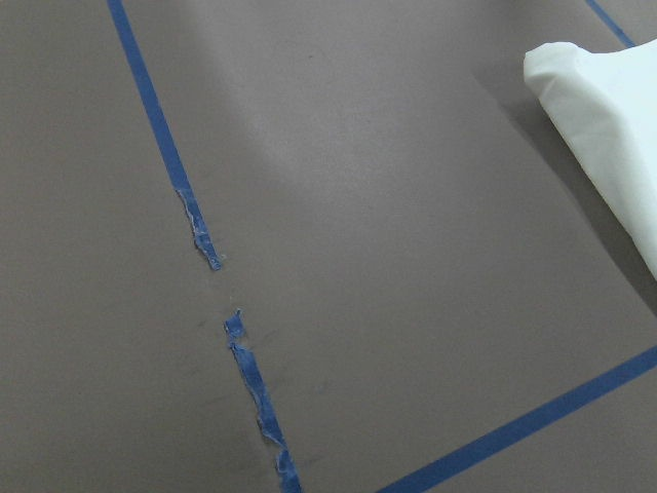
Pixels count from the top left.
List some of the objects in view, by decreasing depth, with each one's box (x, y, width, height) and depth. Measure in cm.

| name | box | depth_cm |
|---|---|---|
| blue tape | [586, 0, 49, 47] | 41.6 |
| white pillow | [525, 40, 132, 238] | 32.5 |
| blue tape | [107, 0, 115, 270] | 29.5 |
| blue tape | [225, 310, 78, 183] | 25.3 |
| blue tape | [378, 346, 279, 147] | 24.8 |

